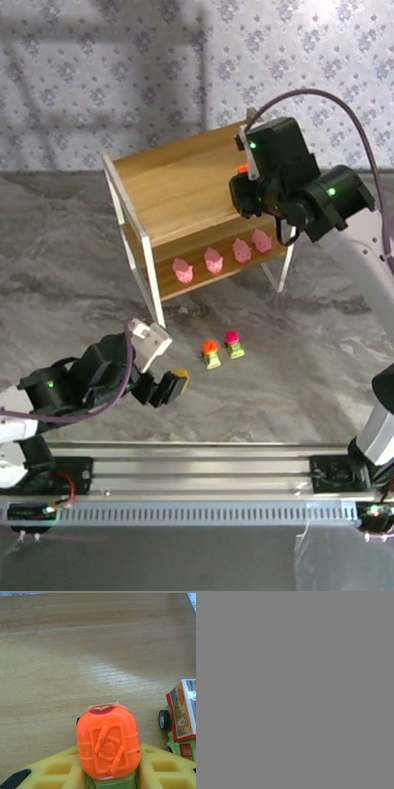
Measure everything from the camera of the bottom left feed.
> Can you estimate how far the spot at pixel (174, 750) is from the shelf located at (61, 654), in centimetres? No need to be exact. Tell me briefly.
approx 11 cm
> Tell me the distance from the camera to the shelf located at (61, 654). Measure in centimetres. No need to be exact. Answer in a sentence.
Its depth is about 14 cm.
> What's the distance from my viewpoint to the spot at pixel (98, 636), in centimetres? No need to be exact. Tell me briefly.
14 cm from the camera.
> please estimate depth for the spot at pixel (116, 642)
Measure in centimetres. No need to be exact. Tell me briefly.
Looks like 14 cm.
